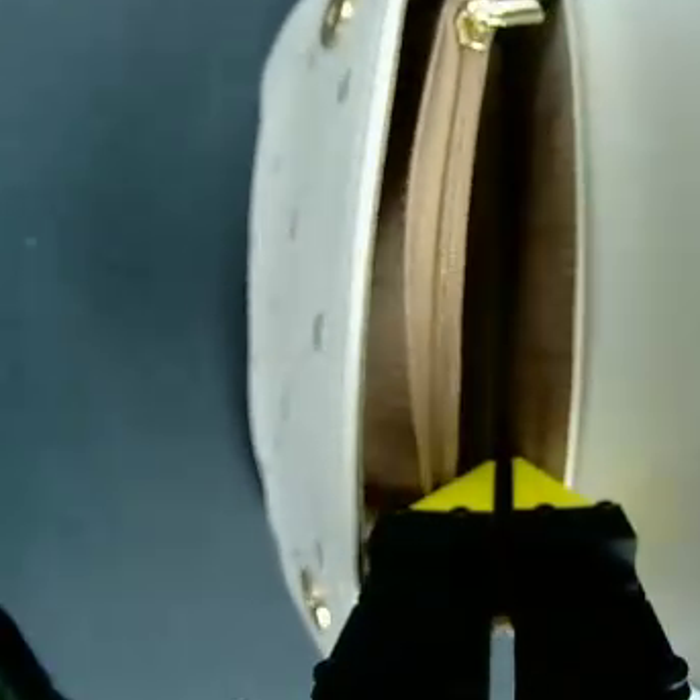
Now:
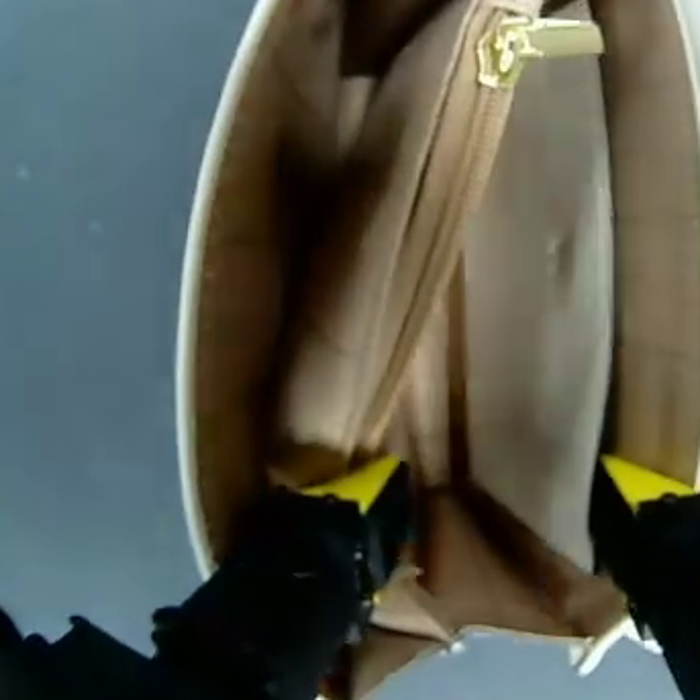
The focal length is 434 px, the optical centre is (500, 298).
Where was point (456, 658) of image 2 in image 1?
hidden
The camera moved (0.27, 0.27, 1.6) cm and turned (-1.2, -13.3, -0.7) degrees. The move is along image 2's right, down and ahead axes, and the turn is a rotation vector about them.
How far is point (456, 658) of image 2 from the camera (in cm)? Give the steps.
Match in image 1: hidden, so can't triangulate
Estimated depth ≈ 19.7 cm
